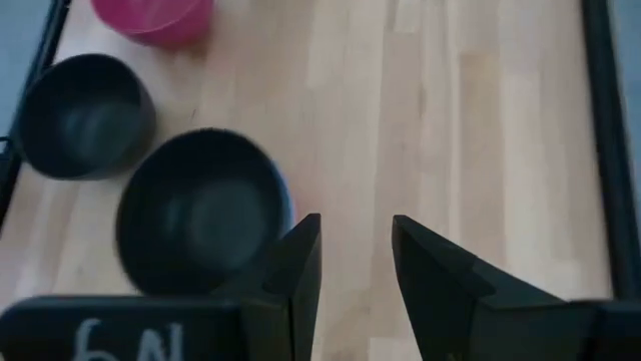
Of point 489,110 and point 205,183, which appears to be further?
point 489,110

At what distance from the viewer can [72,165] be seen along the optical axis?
1.247ft

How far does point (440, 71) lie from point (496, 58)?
0.072 meters

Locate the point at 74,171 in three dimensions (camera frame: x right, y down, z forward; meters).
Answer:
(-0.283, -0.008, 0.368)

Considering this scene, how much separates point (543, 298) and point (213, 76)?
447 millimetres

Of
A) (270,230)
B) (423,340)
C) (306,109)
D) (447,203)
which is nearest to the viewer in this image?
(423,340)

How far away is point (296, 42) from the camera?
1.423 ft

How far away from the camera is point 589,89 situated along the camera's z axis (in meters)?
0.382

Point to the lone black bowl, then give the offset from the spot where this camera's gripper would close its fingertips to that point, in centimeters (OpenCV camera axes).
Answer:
(86, 114), offset (-30.7, -9.9, 29.6)

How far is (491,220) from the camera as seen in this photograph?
1.175ft

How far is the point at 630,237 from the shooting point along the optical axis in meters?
0.328

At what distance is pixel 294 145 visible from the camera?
0.399 meters

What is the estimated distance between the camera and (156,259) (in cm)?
27.7

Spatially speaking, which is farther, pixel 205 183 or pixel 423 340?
pixel 205 183

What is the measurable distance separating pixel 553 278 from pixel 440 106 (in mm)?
225

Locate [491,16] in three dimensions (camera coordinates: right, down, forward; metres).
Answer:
(0.224, -0.211, 0.417)

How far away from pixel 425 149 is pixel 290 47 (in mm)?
223

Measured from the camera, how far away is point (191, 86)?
17.03 inches
